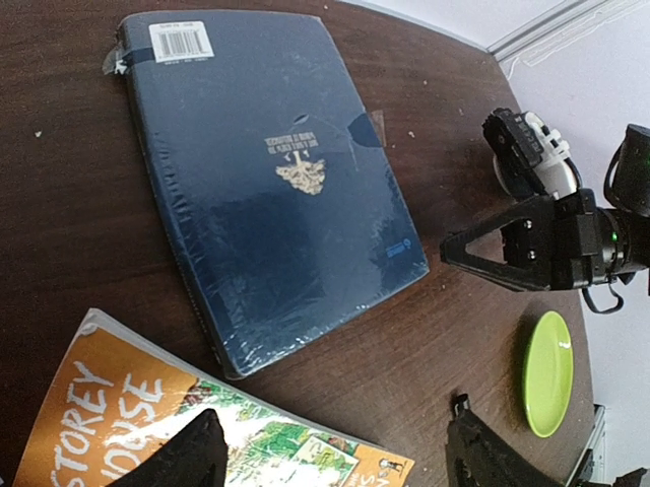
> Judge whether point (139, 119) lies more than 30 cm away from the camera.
No
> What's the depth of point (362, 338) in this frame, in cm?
Maybe 21.6 cm.
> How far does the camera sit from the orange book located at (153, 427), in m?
That's 0.117 m.
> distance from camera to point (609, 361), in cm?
It's 47.2 cm away.
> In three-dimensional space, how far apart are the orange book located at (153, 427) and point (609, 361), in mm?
701 mm
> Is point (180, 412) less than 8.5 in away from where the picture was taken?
Yes
